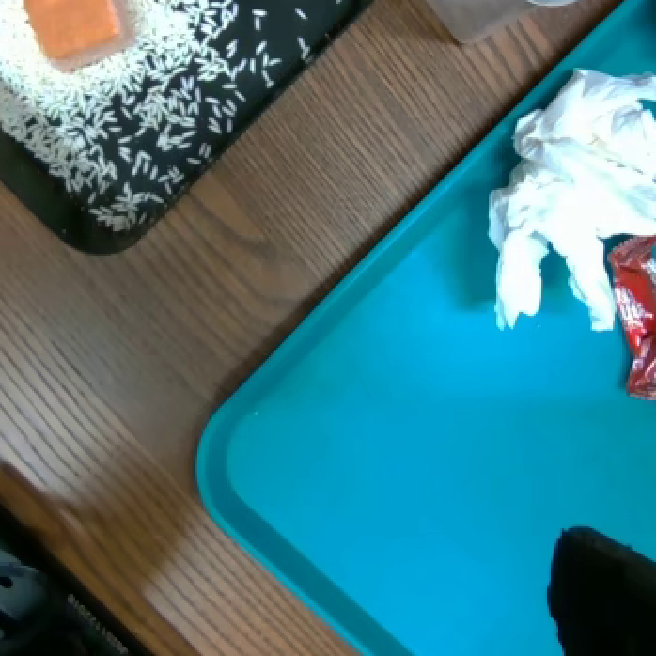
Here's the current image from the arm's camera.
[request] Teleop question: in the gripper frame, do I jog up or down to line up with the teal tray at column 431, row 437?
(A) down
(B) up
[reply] (A)
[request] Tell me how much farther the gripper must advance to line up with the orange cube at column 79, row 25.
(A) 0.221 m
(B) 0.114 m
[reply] (A)
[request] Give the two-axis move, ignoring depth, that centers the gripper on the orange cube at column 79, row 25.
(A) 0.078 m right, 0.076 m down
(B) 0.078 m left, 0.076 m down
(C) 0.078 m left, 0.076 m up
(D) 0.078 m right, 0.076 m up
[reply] (C)
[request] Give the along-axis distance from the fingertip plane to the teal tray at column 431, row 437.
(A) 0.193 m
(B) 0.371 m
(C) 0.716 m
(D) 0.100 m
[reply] (A)
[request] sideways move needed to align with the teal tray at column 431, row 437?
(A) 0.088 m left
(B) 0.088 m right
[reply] (B)
